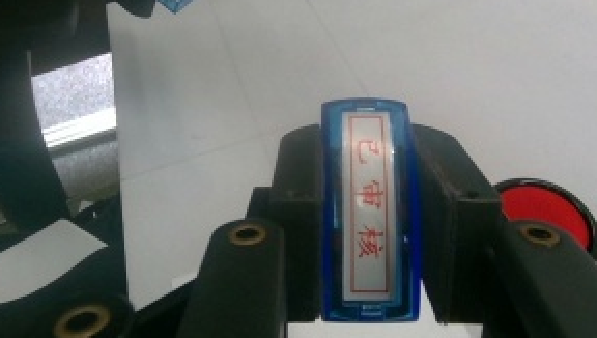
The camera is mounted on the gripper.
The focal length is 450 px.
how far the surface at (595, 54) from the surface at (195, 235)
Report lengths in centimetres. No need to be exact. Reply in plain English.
The actual distance between the surface at (595, 54) and the surface at (195, 235) is close to 35 cm.
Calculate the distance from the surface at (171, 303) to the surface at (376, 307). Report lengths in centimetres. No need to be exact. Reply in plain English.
The distance of the surface at (171, 303) from the surface at (376, 307) is about 3 cm.
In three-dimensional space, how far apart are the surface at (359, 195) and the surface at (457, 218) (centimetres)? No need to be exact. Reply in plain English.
The real-world distance between the surface at (359, 195) and the surface at (457, 218) is approximately 2 cm.
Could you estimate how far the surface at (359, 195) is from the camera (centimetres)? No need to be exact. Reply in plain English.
The surface at (359, 195) sits 8 cm from the camera.
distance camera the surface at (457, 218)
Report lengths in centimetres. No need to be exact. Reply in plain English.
The range from the camera to the surface at (457, 218) is 7 cm.
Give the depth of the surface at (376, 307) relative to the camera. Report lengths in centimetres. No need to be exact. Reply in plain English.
As far as I can tell, the surface at (376, 307) is 8 cm from the camera.
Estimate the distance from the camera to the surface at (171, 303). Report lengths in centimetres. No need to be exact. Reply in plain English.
Seen from the camera, the surface at (171, 303) lies at a depth of 7 cm.
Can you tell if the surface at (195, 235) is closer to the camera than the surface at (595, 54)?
Yes.
